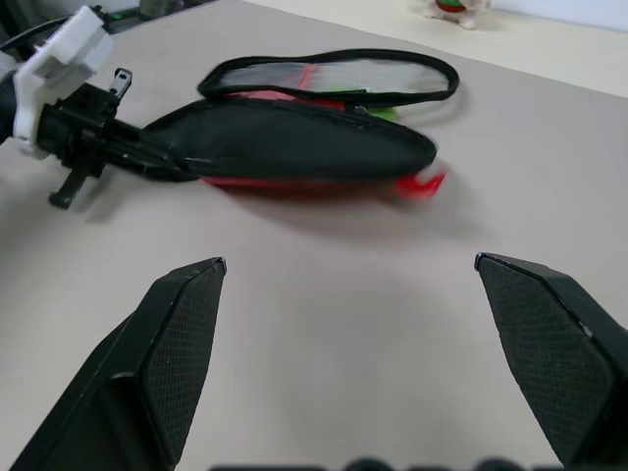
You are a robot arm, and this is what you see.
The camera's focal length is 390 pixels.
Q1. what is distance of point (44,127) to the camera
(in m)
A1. approximately 0.293 m

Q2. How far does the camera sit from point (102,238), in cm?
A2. approximately 29.0 cm

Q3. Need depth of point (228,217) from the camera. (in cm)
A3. approximately 29.9 cm

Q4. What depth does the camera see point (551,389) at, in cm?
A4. approximately 7.2 cm

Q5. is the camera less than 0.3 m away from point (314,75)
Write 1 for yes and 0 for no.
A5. 0

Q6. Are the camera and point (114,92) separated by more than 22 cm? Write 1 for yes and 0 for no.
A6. 1

